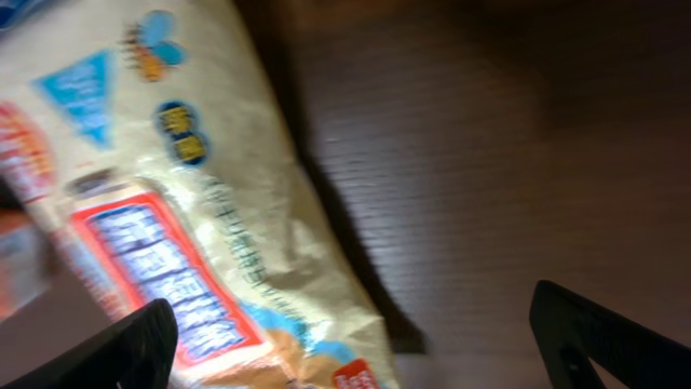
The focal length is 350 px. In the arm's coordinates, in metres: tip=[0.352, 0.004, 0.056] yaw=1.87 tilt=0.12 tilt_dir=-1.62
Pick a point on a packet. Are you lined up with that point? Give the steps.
Packet: at (152, 172)
Spot straight below the gripper: (361, 212)
Offset right in the image: about -0.066 m
Offset up in the image: about 0.030 m
Image right, in the arm's axes = (cos(yaw), sin(yaw)) = (cos(1.87), sin(1.87)) = (-0.295, 0.956)
Image up, in the arm's axes = (-sin(yaw), cos(yaw)) = (-0.956, -0.295)
Move = offset right * image right + offset up * image up = -0.066 * (-0.295, 0.956) + 0.030 * (-0.956, -0.295) = (-0.009, -0.072) m
Target = tip + move = (0.352, 0.004) + (-0.009, -0.072) = (0.343, -0.068) m
Distance to move = sqrt((-0.009)^2 + (-0.072)^2) = 0.073 m
Lined up (within 0.02 m)? 0.073 >= 0.02, so no
